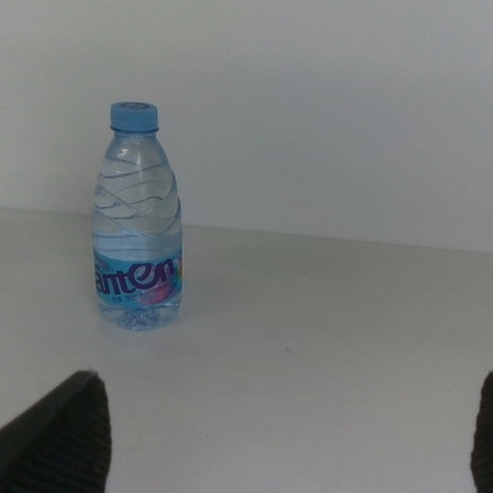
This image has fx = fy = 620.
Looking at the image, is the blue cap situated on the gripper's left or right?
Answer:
left
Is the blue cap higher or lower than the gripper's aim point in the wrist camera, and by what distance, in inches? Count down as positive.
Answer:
-0.3
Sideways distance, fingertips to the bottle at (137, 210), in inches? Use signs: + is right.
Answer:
-3.9
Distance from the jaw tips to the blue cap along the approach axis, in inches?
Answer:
13.1
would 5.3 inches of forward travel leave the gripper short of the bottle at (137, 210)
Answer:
yes
